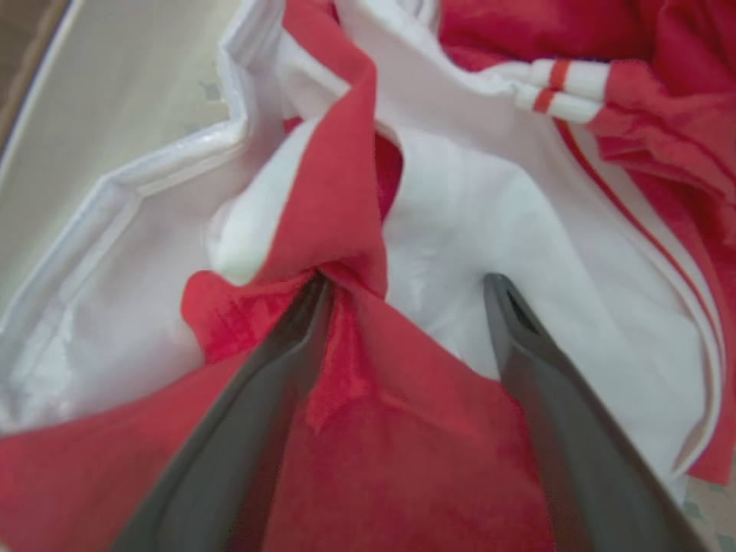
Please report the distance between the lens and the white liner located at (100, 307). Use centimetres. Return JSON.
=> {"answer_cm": 9.4}
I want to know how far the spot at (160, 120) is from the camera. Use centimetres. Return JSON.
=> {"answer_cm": 9.4}
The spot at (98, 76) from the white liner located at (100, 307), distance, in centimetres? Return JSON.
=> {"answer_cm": 5.2}
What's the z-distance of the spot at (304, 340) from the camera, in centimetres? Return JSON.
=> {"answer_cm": 8.2}
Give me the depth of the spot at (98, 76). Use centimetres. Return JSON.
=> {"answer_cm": 7.8}
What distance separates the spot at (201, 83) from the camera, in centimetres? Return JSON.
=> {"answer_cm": 9.6}
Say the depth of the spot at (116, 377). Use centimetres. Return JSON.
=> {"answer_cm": 9.7}
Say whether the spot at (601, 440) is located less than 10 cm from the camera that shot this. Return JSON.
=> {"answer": true}
